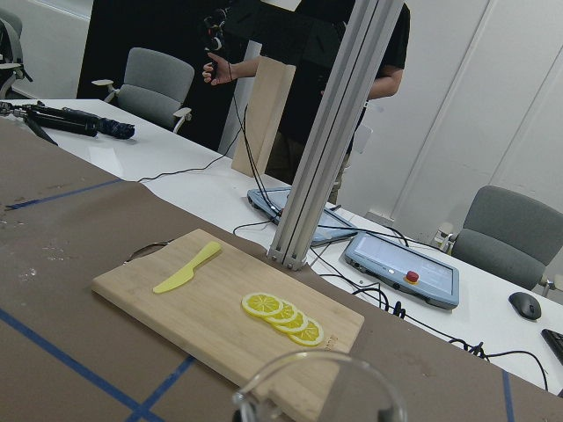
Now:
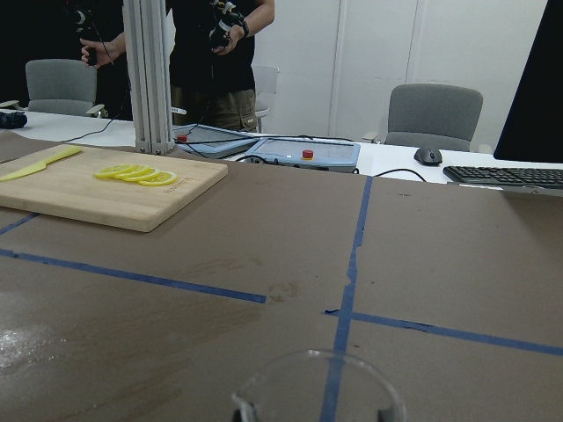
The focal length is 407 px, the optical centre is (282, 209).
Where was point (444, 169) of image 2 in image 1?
[543, 331]
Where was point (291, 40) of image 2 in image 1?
[390, 103]
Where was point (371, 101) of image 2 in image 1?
[450, 185]
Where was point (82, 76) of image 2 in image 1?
[178, 75]
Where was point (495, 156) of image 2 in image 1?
out of view
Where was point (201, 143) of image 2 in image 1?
hidden
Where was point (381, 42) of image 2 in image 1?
[480, 133]
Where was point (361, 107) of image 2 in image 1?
[438, 187]
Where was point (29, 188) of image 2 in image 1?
[185, 316]
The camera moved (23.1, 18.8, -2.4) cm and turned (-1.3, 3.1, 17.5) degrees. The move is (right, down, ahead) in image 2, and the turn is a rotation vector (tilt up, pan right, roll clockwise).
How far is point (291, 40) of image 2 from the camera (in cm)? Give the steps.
In image 1: (390, 103)
Lens distortion: small
With the camera's turn undone = (390, 103) rotated by (1.3, -3.1, -17.5) degrees = (330, 70)
Disparity in x = 330 - 291 = 39 px
Pixels from centre = 330 - 282 = 48 px
Depth = (focal length * move right - pixels from centre * move ahead) / disparity = (407 * 23.1 - 48 * (-2.4)) / 39 = (9401.7 - (-115.2)) / 39 = 9516.9 / 39 = 244.0 cm
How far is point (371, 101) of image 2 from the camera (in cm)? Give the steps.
In image 1: (450, 185)
Lens distortion: small
With the camera's turn undone = (450, 185) rotated by (1.3, -3.1, -17.5) degrees = (410, 131)
Disparity in x = 410 - 371 = 39 px
Pixels from centre = 410 - 282 = 128 px
Depth = (focal length * move right - pixels from centre * move ahead) / disparity = (407 * 23.1 - 128 * (-2.4)) / 39 = (9401.7 - (-307.2)) / 39 = 9708.9 / 39 = 248.9 cm
